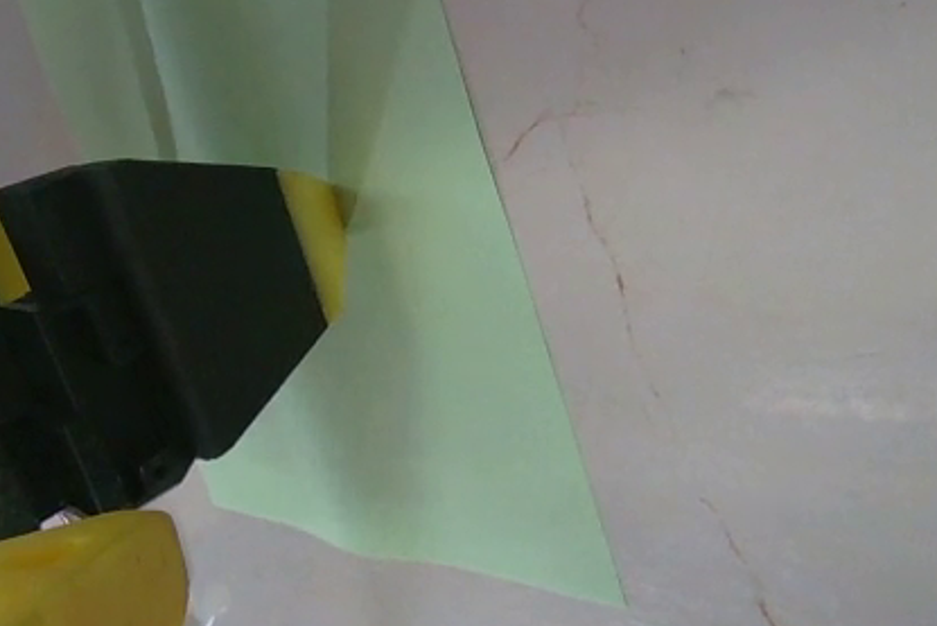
What is the projected distance from the fingertips to the paper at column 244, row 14 along the approach direction?
around 15.0 centimetres

To point the jaws dead-on at the paper, how much should they move horizontally and vertically in the gripper's frame?
left 8.2 centimetres and up 2.4 centimetres

